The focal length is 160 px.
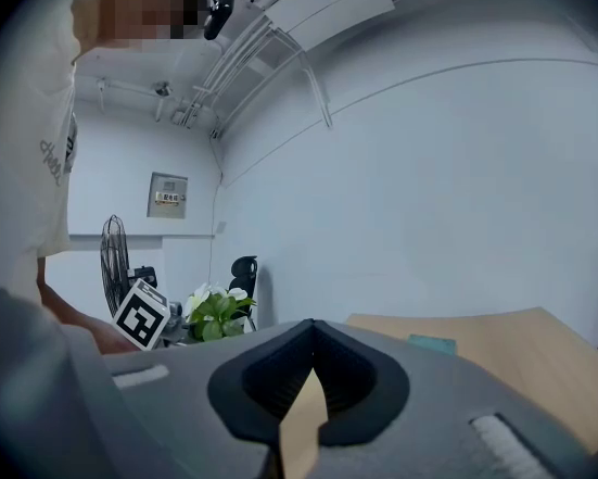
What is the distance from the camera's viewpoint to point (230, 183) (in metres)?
1.916

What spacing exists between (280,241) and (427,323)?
3.603 ft

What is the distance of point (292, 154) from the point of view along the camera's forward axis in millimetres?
1248

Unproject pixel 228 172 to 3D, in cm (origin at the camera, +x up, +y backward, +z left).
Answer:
(86.5, -197.9, 91.9)

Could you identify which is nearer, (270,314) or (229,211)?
(270,314)

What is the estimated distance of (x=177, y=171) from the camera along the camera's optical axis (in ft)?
5.724

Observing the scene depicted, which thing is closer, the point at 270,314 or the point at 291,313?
the point at 291,313

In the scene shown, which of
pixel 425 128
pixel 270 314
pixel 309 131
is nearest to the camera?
pixel 425 128

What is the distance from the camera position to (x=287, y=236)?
1268 mm

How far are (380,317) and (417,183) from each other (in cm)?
71.5

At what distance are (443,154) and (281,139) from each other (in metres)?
1.236

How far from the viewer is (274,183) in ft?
4.543

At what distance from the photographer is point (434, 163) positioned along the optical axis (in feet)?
2.009

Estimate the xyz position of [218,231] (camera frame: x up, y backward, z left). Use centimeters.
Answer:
(9.9, -202.3, 103.3)

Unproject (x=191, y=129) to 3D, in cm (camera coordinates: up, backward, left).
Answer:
(151.7, -185.4, 152.2)

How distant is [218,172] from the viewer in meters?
2.121

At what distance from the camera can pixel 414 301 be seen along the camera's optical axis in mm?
676

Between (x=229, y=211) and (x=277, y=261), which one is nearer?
(x=277, y=261)

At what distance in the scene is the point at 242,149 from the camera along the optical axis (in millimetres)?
1774

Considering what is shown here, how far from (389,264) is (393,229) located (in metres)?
0.183

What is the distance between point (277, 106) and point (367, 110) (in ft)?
3.298

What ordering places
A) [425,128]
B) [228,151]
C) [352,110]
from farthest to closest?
[228,151], [352,110], [425,128]

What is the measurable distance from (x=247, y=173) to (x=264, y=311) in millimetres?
1416
